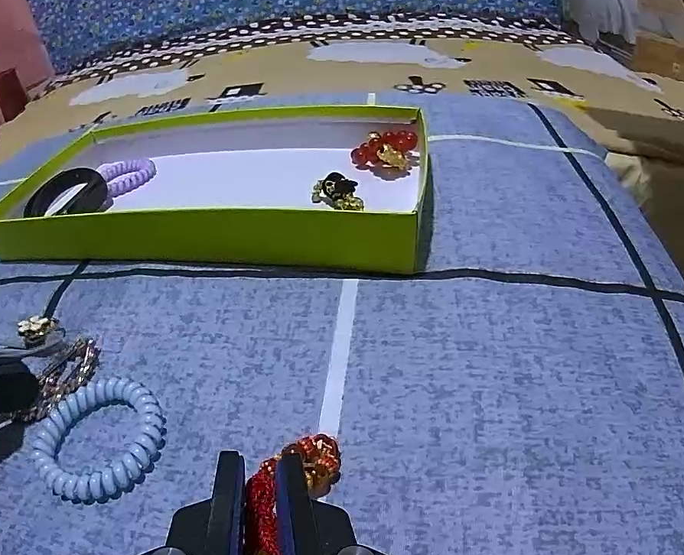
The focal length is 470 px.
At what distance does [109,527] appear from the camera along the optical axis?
0.403 ft

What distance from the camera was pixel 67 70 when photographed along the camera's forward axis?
1309 mm

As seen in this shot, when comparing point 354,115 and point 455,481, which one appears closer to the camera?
point 455,481

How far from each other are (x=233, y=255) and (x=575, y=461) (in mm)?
176

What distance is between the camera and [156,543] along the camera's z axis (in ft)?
0.392

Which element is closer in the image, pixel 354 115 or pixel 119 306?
pixel 119 306

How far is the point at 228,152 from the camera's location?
13.79 inches

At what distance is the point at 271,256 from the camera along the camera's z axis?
0.735ft

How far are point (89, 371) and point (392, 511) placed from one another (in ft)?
0.449

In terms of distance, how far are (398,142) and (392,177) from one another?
25mm

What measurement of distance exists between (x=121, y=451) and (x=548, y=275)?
0.202m

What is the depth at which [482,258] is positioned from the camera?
0.227 m

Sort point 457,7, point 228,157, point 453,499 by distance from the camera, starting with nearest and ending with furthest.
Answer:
1. point 453,499
2. point 228,157
3. point 457,7

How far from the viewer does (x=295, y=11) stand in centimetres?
127.5

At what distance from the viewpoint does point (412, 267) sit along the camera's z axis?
216 mm

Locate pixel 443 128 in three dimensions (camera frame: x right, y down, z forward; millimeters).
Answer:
(84, -121, 363)

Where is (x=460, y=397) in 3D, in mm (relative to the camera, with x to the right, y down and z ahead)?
(44, 42, 163)

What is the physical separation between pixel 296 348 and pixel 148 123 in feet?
0.878

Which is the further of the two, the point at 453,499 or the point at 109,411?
the point at 109,411

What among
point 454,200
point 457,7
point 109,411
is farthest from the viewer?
point 457,7

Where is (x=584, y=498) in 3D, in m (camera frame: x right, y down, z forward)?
(0.083, 0.067, 0.127)

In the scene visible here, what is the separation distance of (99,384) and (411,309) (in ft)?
0.439

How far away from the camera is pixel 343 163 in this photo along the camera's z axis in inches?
12.43
